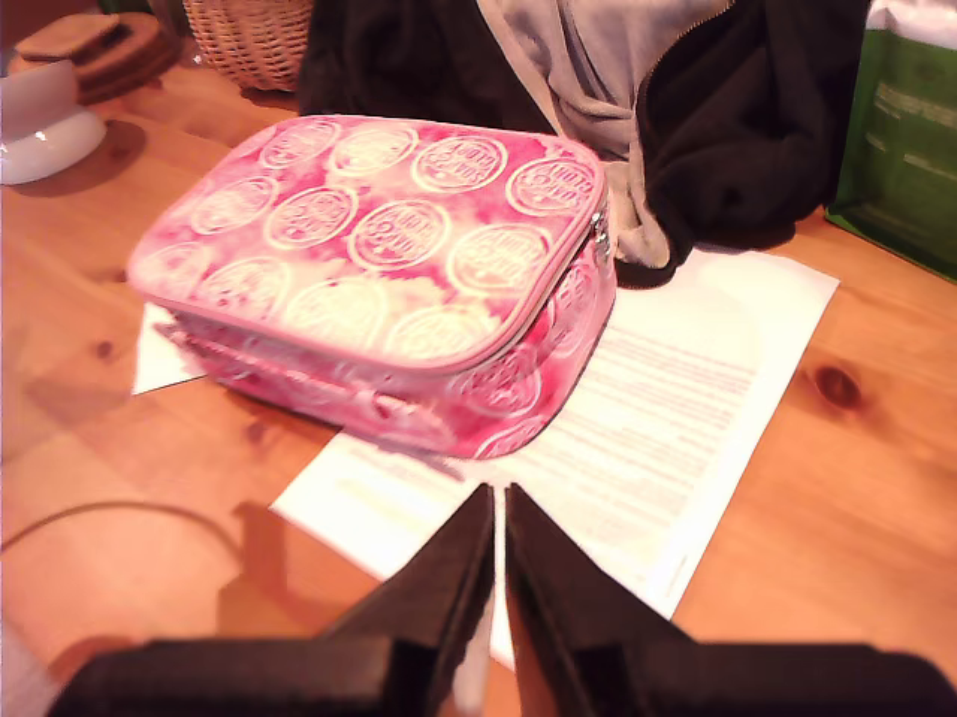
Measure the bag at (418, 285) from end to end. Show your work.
Real size ≈ 28.7 cm
Edges: (133, 252), (610, 308)
Apparent size = √((610 − 133)² + (308 − 252)²) = 480 px
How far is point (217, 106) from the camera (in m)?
0.725
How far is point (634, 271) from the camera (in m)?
0.438
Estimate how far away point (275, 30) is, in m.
0.641
